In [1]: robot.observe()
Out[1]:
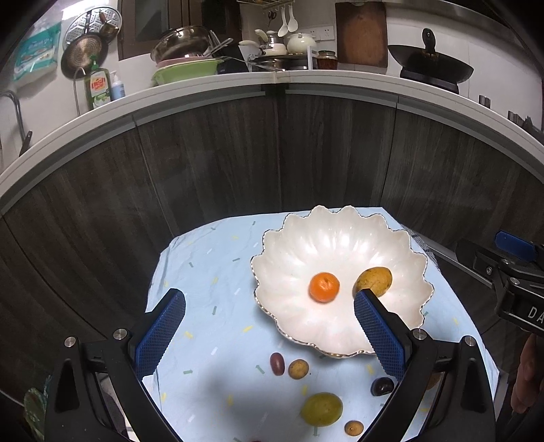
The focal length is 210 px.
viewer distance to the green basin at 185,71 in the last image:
0.550 metres
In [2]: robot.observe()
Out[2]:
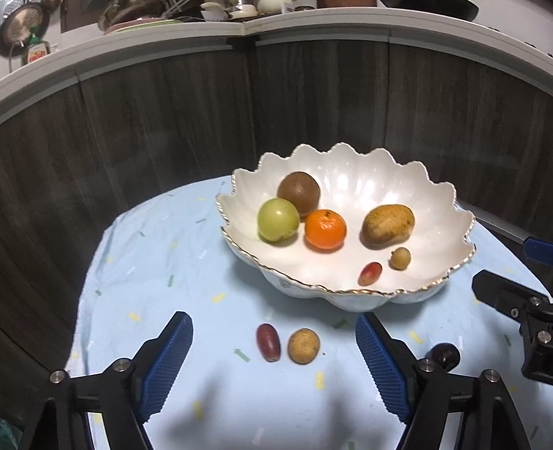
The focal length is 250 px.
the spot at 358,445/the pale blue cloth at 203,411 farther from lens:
the pale blue cloth at 203,411
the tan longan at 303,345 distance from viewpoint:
0.171 metres
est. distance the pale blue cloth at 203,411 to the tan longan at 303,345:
0.093 metres
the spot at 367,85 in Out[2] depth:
0.451 metres
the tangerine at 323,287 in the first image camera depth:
0.292 metres
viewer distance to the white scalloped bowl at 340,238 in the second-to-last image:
0.387 metres
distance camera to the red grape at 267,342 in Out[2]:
0.181 metres
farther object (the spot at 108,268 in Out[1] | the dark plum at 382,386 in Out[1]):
the spot at 108,268 in Out[1]
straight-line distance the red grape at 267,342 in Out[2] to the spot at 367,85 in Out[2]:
0.515 metres
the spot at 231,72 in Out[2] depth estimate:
0.564 metres
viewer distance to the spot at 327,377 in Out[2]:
0.164 metres
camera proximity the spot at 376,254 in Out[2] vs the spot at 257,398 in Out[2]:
the spot at 257,398 in Out[2]
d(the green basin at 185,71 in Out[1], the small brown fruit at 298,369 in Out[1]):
0.890 metres
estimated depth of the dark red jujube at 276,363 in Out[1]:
0.232 metres
